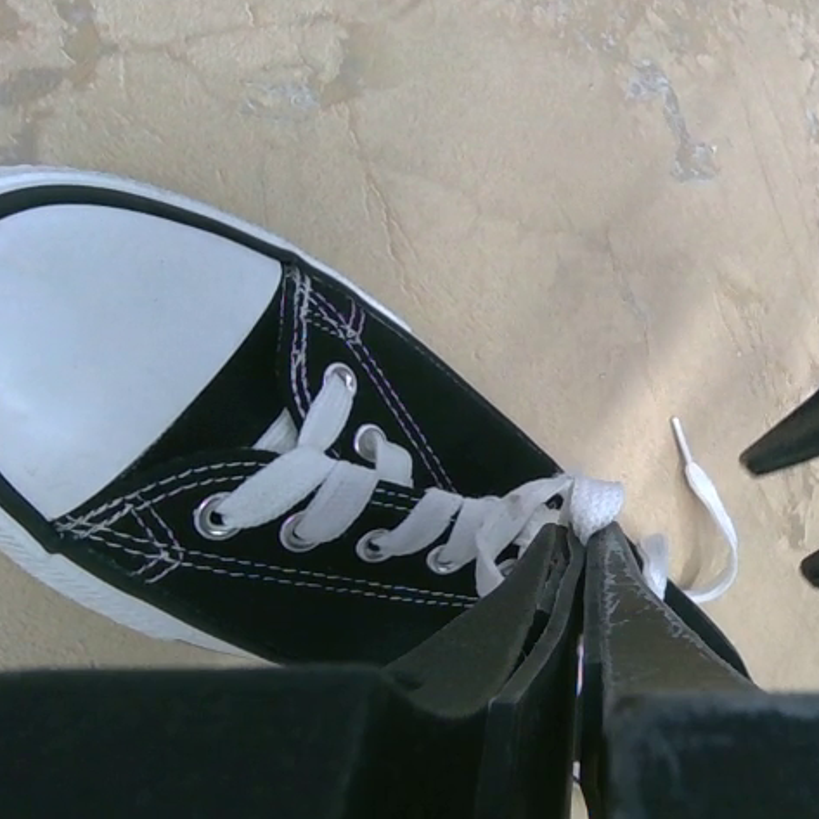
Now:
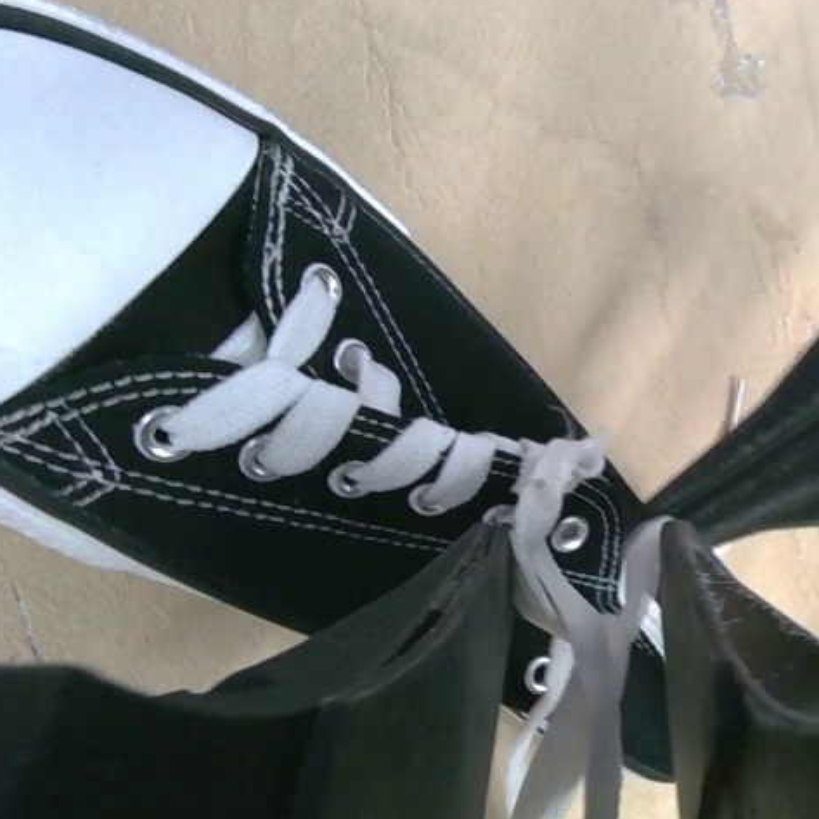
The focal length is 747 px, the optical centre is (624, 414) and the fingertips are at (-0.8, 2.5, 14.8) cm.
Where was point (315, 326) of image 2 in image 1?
[337, 415]
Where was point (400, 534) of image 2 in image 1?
[421, 592]
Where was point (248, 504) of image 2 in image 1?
[289, 573]
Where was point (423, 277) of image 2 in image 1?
[426, 366]
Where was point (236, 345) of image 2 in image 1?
[272, 437]
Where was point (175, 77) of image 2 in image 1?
[211, 222]
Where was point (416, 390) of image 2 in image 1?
[426, 464]
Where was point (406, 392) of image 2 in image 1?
[417, 466]
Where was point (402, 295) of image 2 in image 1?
[409, 383]
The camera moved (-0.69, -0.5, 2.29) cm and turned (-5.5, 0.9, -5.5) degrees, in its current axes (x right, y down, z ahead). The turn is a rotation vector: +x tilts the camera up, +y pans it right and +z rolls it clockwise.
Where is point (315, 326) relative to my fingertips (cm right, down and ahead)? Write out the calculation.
Match in image 1: (337, 415)
Lens distortion: small, but the point shifts too little to triangulate reliably
Estimated depth ≈ 14.0 cm
Right of the camera = (x - centre x) × depth / focal length = (315 - 624) × 14.0 / 747 = -5.8 cm
Down from the camera = (y - centre y) × depth / focal length = (326 - 414) × 14.0 / 747 = -1.6 cm
From the fingertips = (right, down, depth) - fingertips = (-5.8, -1.6, 14.0) - (-0.8, 2.5, 14.8) = (-5.0, -4.1, -0.8) cm
Would the fingertips close on that exact spot? no
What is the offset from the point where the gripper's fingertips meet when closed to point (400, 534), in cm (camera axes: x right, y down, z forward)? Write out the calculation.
Match in image 1: (421, 592)
Lens distortion: small
Corrected for the turn = (421, 592) rotated by (5.5, -0.9, 5.5) degrees = (399, 498)
Shift in y = 498 - 534 = -36 px
Pixels from centre = 498 - 414 = 84 px
Depth = (focal length × move down - pixels from centre × move ahead) / shift = (747 × (-0.5) - 84 × 2.29) / (-36) = (-373.5 - 192.36) / (-36) = -565.86 / (-36) = 15.7 cm
Right of the camera = (x - centre x) × depth / focal length = (400 - 624) × 15.7 / 747 = -4.7 cm
Down from the camera = (y - centre y) × depth / focal length = (534 - 414) × 15.7 / 747 = 2.5 cm
From the fingertips = (right, down, depth) - fingertips = (-4.7, 2.5, 15.7) - (-0.8, 2.5, 14.8) = (-3.9, 0.0, 0.9) cm
Would the fingertips close on that exact spot? maybe
